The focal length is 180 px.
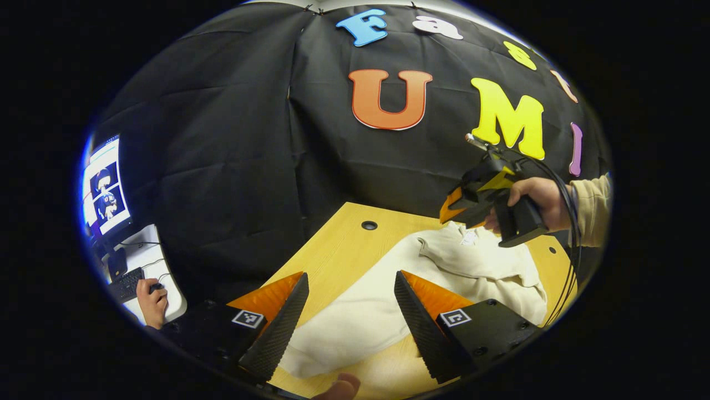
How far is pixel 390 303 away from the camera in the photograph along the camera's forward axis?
0.285m

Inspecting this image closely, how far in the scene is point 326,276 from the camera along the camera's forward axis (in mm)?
355

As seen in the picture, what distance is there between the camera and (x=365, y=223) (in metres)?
0.580

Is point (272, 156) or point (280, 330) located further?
point (272, 156)

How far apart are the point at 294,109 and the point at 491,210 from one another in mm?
763

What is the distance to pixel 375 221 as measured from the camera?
1.940 ft

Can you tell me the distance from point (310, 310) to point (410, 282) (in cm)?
24.8

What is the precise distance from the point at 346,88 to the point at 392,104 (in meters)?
0.204

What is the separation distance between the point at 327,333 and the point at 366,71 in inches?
34.40

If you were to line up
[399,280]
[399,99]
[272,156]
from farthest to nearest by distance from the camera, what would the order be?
[272,156]
[399,99]
[399,280]

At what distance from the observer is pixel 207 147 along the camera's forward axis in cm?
45.1

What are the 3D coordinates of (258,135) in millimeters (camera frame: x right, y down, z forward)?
(-370, -298, 573)

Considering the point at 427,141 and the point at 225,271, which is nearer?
the point at 427,141

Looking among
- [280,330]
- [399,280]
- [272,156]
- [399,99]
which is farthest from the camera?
[272,156]

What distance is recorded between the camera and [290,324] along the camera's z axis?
82mm

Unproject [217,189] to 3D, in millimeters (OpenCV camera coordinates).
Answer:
(-533, -63, 543)

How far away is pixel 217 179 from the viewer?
52.9 cm

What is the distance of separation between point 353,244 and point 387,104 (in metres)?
0.542

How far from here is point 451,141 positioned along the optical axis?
0.498m

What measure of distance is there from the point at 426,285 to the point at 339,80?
768 millimetres

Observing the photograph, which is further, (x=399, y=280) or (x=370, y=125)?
(x=370, y=125)

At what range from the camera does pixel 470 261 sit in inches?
14.74

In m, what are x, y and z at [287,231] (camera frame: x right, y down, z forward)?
(-0.327, 0.158, 0.814)
